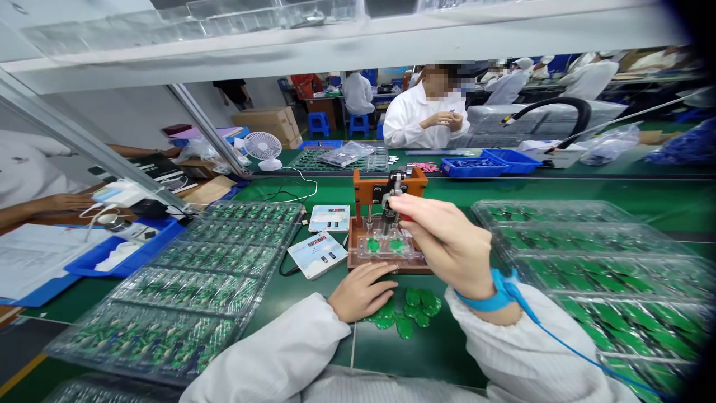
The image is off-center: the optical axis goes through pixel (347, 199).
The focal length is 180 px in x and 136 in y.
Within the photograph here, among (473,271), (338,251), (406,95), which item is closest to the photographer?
(473,271)

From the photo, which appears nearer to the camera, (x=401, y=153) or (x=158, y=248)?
(x=158, y=248)

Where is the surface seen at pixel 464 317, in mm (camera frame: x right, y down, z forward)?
(127, 169, 190)

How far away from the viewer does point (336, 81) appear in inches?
129.22

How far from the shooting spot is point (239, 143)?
1003 mm

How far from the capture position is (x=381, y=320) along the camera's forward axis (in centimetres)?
32.9

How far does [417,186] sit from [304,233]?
0.383 meters

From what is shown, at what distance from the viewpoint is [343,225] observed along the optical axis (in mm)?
508

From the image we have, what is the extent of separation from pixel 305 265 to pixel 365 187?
0.950ft

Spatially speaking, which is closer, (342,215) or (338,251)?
(338,251)

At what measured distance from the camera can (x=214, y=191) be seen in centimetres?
80.0

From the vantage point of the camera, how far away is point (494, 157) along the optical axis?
77.3 cm

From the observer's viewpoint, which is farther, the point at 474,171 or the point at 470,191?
the point at 470,191

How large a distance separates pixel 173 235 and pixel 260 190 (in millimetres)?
511

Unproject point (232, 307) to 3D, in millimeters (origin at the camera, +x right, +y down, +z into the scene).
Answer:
(-242, 297, 366)

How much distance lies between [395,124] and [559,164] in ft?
2.468

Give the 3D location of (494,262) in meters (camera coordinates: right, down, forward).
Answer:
(0.369, 0.204, 0.441)

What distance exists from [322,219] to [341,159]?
1.548ft

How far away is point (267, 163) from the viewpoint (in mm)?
865

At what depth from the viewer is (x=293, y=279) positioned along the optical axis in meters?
0.421

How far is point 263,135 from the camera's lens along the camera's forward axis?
0.765 meters

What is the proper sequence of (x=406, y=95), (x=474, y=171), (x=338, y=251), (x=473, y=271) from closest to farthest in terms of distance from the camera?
(x=473, y=271) < (x=338, y=251) < (x=474, y=171) < (x=406, y=95)

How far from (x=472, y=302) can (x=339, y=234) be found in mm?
394
